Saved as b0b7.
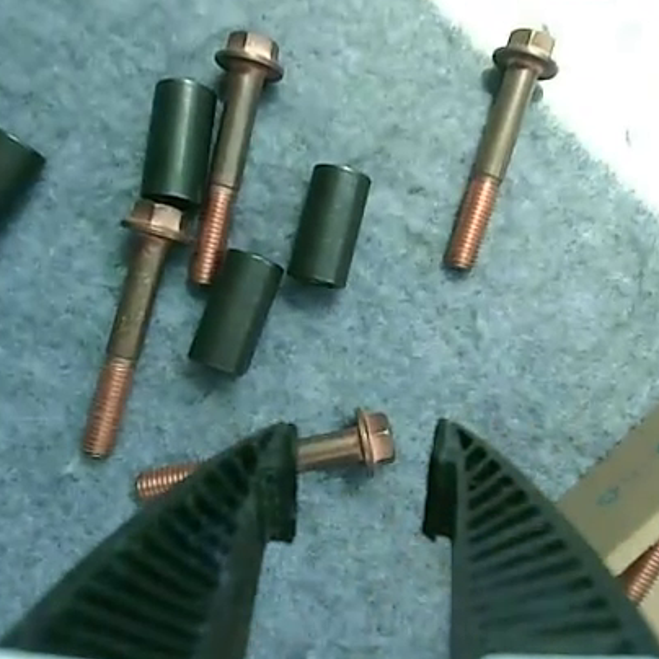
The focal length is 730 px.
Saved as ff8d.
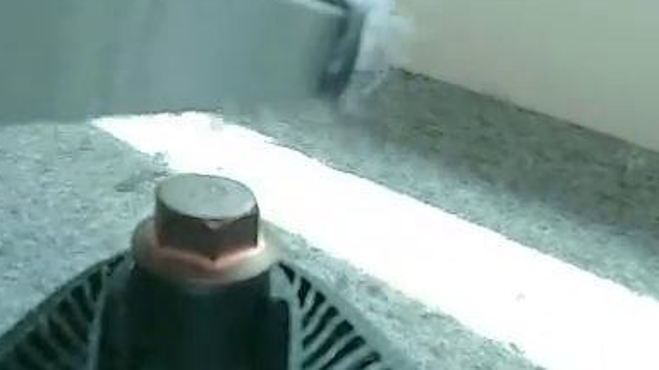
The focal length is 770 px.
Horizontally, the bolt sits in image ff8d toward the left.
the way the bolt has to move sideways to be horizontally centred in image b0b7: left.
